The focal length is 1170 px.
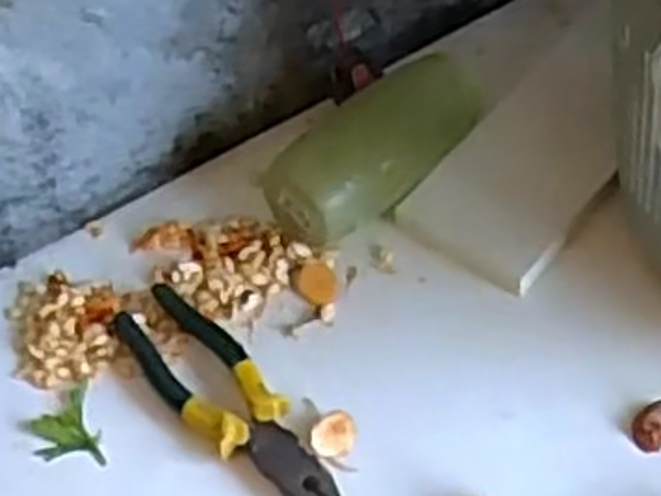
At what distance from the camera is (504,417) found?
677mm

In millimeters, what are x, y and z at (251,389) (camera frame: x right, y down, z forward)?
(-46, 82, 680)

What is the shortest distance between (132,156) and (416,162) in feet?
0.627

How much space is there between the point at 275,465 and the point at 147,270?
17.6cm

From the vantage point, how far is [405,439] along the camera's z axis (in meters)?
0.675

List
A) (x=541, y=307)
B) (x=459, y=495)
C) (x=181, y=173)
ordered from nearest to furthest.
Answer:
(x=459, y=495) < (x=541, y=307) < (x=181, y=173)

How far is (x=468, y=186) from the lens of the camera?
31.93 inches

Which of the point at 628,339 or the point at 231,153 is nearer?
the point at 628,339

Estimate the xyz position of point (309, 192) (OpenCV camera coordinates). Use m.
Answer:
(-0.013, -0.035, 0.735)

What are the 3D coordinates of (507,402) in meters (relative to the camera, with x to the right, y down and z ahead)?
(0.104, 0.090, 0.681)

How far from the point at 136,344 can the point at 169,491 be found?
0.323 feet

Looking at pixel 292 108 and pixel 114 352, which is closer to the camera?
pixel 114 352

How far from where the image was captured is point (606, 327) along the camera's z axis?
693 mm

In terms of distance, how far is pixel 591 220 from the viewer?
729mm

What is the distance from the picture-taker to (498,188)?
0.801 metres

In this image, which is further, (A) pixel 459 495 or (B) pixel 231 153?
(B) pixel 231 153

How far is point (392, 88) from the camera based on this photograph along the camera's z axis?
2.523 feet

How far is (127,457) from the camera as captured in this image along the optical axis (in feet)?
2.231

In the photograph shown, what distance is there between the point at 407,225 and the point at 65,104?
0.750 ft

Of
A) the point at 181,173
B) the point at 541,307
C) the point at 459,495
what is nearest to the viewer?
the point at 459,495

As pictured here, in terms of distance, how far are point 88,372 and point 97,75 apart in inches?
7.20

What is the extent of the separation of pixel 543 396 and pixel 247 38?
30.3 centimetres

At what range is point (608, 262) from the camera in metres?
0.714
